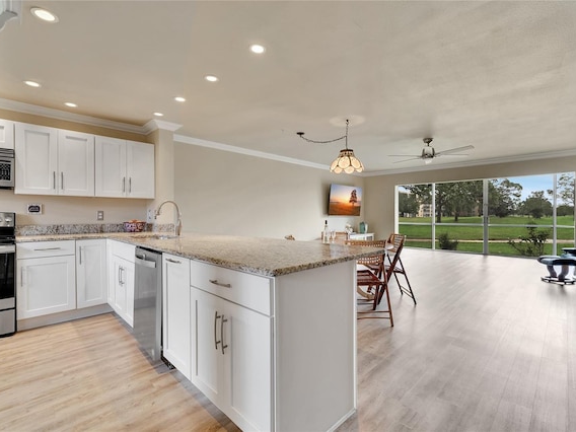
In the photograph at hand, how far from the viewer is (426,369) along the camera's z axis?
2095mm

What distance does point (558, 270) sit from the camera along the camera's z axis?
4408 mm

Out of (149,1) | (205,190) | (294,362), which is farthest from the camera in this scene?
(205,190)

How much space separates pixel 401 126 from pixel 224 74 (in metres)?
2.67

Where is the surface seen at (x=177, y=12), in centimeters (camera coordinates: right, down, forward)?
(-70, -129, 182)

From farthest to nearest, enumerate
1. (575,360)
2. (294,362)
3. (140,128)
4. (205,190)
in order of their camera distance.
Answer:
(205,190)
(140,128)
(575,360)
(294,362)

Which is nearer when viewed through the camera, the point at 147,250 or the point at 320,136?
the point at 147,250

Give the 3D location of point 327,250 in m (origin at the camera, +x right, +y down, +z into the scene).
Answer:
(0.26, 0.23, 1.85)

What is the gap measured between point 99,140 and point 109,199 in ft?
2.63

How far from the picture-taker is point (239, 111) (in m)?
3.57

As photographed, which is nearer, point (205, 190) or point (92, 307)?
point (92, 307)

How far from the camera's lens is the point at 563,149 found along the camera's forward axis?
18.2 feet

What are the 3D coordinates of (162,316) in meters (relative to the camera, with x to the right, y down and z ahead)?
(-0.92, 0.74, 2.11)

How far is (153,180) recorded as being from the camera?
403 centimetres

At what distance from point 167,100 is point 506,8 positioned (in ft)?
10.2

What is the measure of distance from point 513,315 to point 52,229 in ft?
18.1

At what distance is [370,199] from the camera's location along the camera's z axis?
8948 mm

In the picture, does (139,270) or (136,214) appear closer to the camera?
(139,270)

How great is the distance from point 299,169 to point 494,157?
4.51 m

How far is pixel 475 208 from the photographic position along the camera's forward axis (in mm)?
7357

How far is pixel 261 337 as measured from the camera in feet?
4.28

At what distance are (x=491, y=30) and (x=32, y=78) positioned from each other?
388 cm

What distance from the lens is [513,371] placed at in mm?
2030
